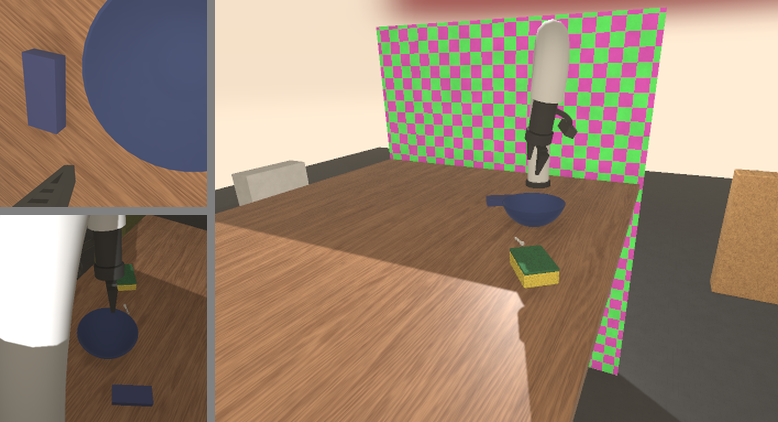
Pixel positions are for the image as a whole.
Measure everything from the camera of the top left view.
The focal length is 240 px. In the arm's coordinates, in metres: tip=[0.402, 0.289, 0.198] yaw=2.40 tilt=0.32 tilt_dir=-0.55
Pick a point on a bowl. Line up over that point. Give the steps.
Bowl: at (181, 79)
Going straight down, the gripper lands at: (191, 76)
Offset right in the picture: about -0.009 m
Offset up in the picture: about -0.006 m
Picture right, in the arm's axes = (cos(yaw), sin(yaw)) = (cos(2.40), sin(2.40)) = (-0.737, 0.675)
Picture up, in the arm's axes = (-sin(yaw), cos(yaw)) = (-0.675, -0.737)
Move = offset right * picture right + offset up * picture up = -0.009 * (-0.737, 0.675) + (-0.006) * (-0.675, -0.737) = (0.011, -0.002) m
New position = tip + move = (0.402, 0.289) + (0.011, -0.002) = (0.413, 0.287) m
Distance to move = sqrt(0.011^2 + (-0.002)^2) = 0.011 m
Lined up to begin with (within 0.02 m)? 0.011 < 0.02, so yes
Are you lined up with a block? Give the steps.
Block: at (45, 89)
Going straight down, the gripper lands at: (191, 76)
Offset right in the picture: about -0.166 m
Offset up in the picture: about -0.033 m
Picture right, in the arm's axes = (cos(yaw), sin(yaw)) = (cos(2.40), sin(2.40)) = (-0.737, 0.675)
Picture up, in the arm's axes = (-sin(yaw), cos(yaw)) = (-0.675, -0.737)
Move = offset right * picture right + offset up * picture up = -0.166 * (-0.737, 0.675) + (-0.033) * (-0.675, -0.737) = (0.145, -0.088) m
New position = tip + move = (0.402, 0.289) + (0.145, -0.088) = (0.547, 0.201) m
Distance to move = sqrt(0.145^2 + (-0.088)^2) = 0.170 m
Lined up (within 0.02 m)? 0.170 >= 0.02, so no
